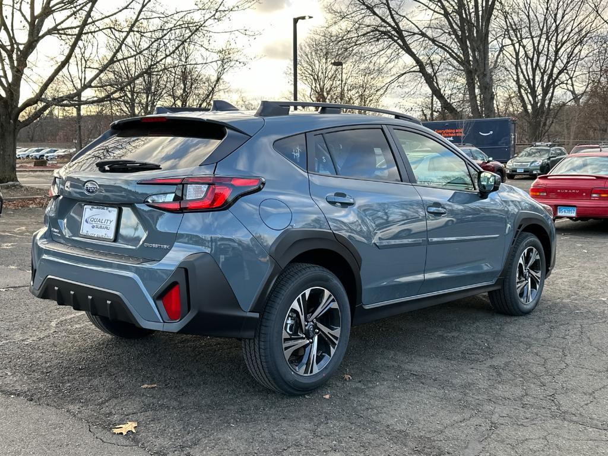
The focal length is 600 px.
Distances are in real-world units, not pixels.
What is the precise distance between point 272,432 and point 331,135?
1.88 metres

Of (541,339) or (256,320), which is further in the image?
(541,339)

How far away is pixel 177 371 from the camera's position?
388cm

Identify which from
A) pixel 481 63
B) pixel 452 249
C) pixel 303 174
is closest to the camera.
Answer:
pixel 303 174

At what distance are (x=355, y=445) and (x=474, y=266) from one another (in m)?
2.28

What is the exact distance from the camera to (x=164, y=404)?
11.1 feet

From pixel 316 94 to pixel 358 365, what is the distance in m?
41.3

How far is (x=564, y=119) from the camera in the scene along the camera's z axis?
211 feet

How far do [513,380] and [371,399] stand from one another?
3.32ft

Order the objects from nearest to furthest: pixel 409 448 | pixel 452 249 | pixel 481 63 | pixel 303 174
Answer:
1. pixel 409 448
2. pixel 303 174
3. pixel 452 249
4. pixel 481 63

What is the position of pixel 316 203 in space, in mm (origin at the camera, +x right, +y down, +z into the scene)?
(76, -147, 3551)

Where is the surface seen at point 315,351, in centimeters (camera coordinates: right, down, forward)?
(7, 75, 361)

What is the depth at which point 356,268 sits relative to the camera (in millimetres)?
3736

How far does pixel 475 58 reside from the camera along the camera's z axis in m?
32.1

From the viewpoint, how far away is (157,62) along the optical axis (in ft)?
54.4

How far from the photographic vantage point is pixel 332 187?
370 centimetres

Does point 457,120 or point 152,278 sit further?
point 457,120

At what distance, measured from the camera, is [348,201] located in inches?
147

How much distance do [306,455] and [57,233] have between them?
2.07 meters

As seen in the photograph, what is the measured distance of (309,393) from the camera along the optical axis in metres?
3.61

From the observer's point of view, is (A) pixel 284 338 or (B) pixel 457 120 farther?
(B) pixel 457 120

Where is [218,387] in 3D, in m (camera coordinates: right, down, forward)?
(-0.52, 0.97, 3.64)

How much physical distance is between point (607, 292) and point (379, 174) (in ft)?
12.1
